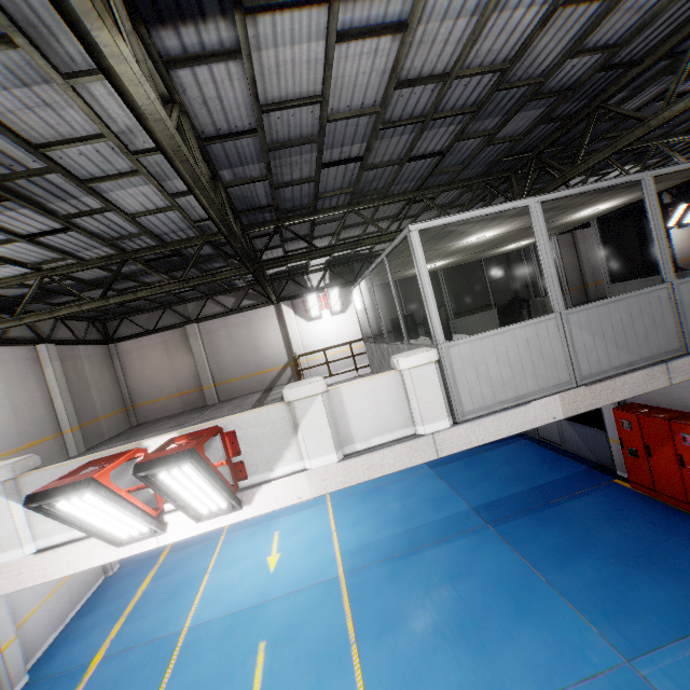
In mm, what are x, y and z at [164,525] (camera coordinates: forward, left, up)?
(4523, 2368, -2368)

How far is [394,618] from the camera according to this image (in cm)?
708

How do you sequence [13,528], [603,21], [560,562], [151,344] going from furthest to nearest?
1. [151,344]
2. [560,562]
3. [603,21]
4. [13,528]

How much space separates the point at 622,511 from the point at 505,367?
6532mm

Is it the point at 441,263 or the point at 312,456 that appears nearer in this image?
the point at 312,456

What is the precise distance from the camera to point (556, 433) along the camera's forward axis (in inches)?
482

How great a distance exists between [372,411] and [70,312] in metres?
7.86

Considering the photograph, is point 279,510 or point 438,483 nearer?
point 438,483

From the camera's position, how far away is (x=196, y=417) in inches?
511

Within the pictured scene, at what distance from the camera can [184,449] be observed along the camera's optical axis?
141 inches

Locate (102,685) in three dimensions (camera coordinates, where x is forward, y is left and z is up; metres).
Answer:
(7.29, 5.12, -7.19)

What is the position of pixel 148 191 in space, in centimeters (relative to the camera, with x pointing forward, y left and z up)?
(605, 345, 269)

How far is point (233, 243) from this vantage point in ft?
20.6

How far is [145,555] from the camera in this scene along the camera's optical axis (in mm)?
12289

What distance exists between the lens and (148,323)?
51.5ft

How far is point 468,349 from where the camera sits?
16.9ft

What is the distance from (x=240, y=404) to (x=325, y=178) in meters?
9.17

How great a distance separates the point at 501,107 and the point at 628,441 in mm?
8526

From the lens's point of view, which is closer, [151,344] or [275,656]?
[275,656]

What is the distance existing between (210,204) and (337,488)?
4.25m

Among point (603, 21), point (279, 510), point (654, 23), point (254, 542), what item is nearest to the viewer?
point (603, 21)

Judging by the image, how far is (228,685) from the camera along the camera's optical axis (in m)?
6.56

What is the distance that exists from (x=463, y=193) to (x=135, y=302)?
506 inches
